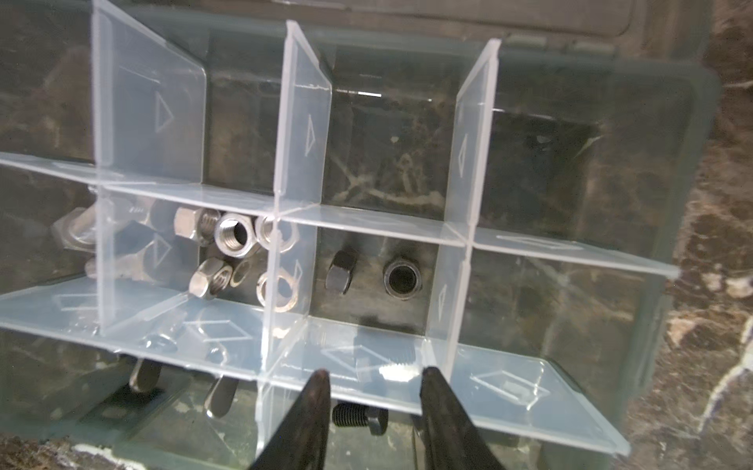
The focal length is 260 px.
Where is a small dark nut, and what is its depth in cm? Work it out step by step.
Location: (343, 261)
Opposite edges: (335, 290), (347, 251)
Size in the image = √((347 − 335)² + (290 − 251)²) = 41 px
Real size ≈ 2.2 cm
Distance from the camera = focal length × real size ÷ size in the image = 260 × 2.2 ÷ 41 = 14.0 cm
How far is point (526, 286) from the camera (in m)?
0.151
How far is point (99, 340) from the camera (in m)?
0.111
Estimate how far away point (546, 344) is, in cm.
15.5
